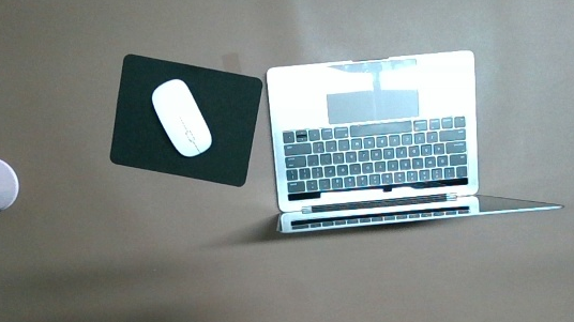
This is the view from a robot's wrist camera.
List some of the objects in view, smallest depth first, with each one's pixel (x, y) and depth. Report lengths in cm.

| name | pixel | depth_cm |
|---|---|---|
| white computer mouse | [180, 117] | 59.1 |
| black mouse pad | [228, 102] | 61.2 |
| silver laptop | [388, 140] | 61.2 |

